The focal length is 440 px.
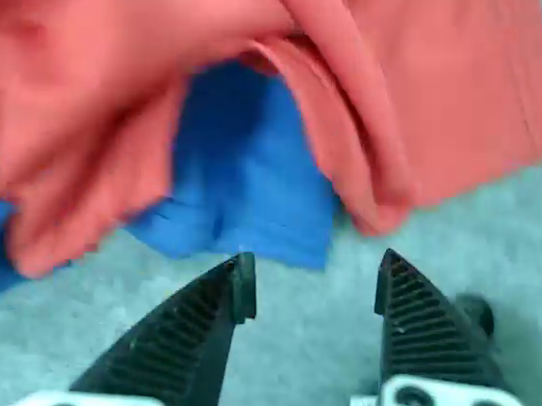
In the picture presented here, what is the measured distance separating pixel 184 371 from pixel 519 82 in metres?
0.179

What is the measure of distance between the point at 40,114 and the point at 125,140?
2.9 centimetres

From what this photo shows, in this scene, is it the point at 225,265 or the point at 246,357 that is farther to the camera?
the point at 246,357

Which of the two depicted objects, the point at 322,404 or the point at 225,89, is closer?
the point at 225,89

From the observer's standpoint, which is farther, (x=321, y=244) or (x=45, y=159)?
(x=321, y=244)

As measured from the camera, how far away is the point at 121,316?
0.209 metres

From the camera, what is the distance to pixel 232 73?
0.164 meters

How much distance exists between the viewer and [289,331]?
215 mm

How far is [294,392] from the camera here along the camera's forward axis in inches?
8.84

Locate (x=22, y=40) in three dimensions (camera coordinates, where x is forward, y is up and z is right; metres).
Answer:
(0.109, 0.040, -0.061)

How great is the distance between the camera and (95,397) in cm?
7.5

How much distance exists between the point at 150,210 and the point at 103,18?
6.9cm

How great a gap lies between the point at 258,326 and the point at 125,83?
0.454ft

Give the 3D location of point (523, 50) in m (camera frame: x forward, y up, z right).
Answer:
(0.184, 0.064, 0.106)

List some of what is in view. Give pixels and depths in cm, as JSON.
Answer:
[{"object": "red shirt", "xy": [440, 72], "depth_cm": 18.5}, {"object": "blue shirt", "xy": [247, 188], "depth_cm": 18.6}, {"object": "grey table", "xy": [517, 207], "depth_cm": 20.4}]

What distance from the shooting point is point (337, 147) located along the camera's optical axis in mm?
141

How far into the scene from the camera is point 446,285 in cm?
21.3

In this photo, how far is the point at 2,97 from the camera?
0.362 ft
